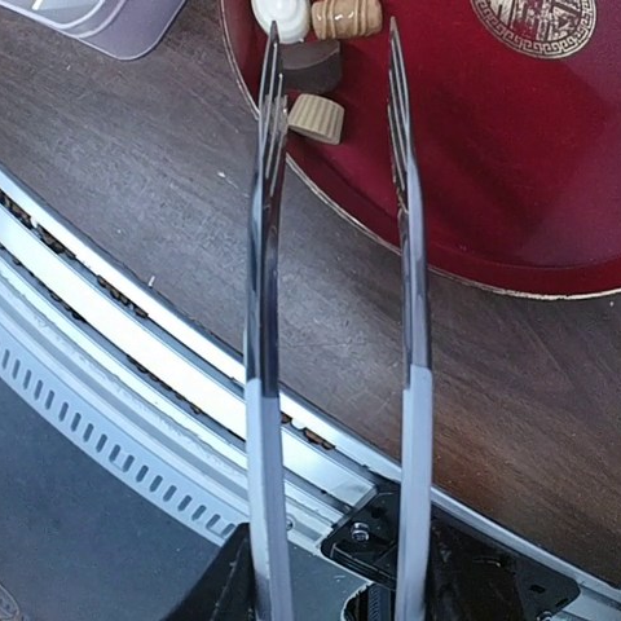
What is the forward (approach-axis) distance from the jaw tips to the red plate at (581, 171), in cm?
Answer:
13.5
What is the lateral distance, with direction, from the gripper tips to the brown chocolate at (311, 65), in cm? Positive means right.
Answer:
-1.1
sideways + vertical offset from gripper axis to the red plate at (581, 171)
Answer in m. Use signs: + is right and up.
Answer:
[0.120, 0.074]
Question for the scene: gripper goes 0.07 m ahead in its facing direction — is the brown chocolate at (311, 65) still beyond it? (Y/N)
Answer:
Y
